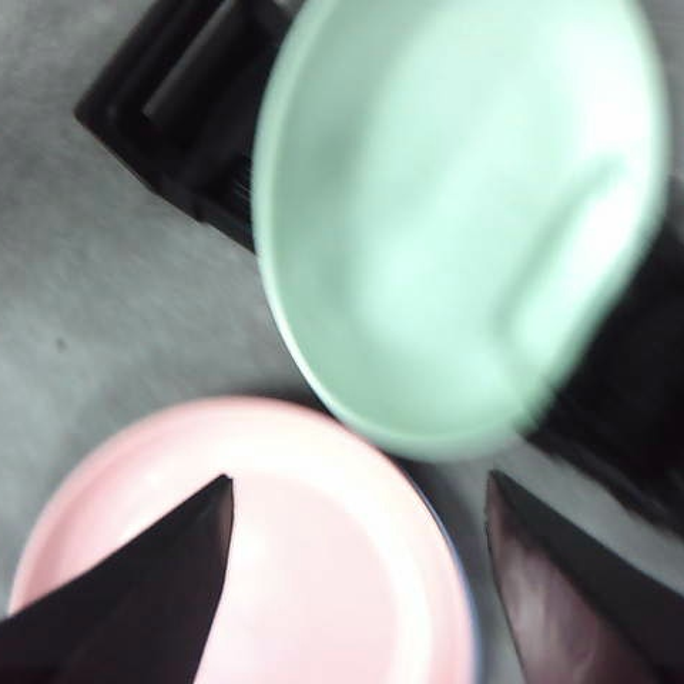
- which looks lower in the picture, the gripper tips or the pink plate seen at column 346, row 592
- In the picture, the pink plate seen at column 346, row 592 appears lower than the gripper tips.
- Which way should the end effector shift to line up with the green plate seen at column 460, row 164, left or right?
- Right.
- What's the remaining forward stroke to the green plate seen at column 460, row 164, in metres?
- I'd say 0.17 m.
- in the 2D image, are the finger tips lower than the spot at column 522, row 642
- No.
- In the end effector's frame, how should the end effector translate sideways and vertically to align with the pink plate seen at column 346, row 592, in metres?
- Shift 0.01 m to the left and 0.15 m down.
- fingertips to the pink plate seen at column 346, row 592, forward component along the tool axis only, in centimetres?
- Looks like 14 cm.
